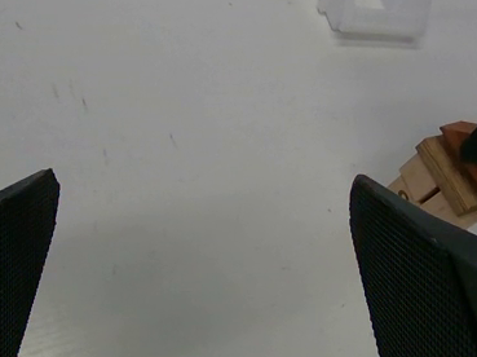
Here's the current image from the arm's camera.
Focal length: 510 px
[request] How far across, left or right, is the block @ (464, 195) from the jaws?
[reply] Best guess: 7.0 inches right.
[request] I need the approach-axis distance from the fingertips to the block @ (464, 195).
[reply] I'd say 4.2 inches.
